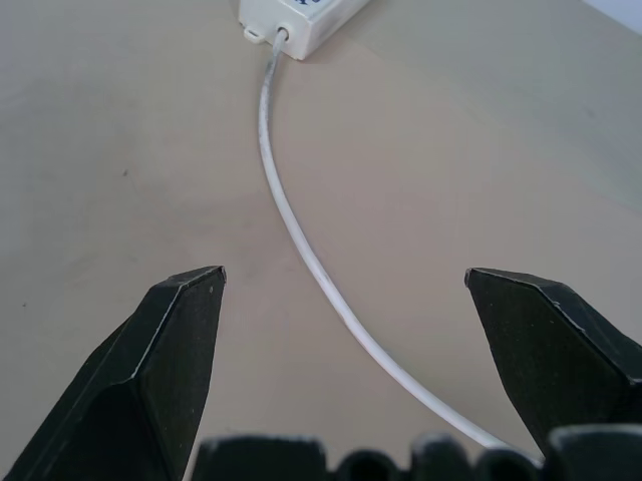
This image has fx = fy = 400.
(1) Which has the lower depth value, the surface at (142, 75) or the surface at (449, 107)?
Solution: the surface at (142, 75)
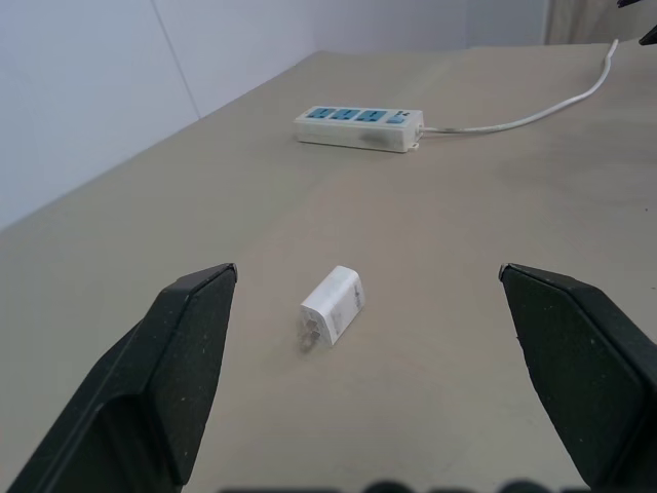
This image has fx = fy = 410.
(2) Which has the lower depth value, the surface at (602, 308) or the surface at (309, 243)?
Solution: the surface at (602, 308)
